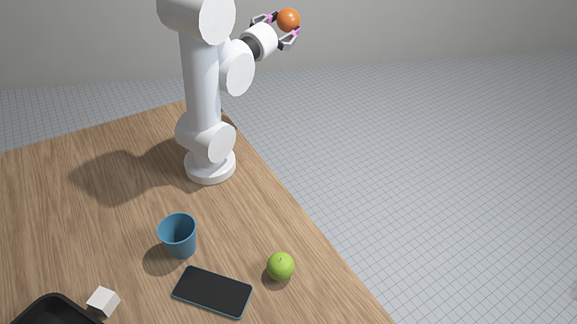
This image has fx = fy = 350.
**Question:** When you look at this photo, can you tell me which of the two, the cup @ 177,233 or the block @ 104,301, is positioned farther away from the camera that took it?
**Answer:** cup

**Question:** the depth at the surface at 232,291 (metres)? Just the number.
**Answer:** 0.720

**Question:** Give the 3D distance separating the surface at 185,288 and the block @ 104,301. Give it in metres. Just the number.
**Answer:** 0.149

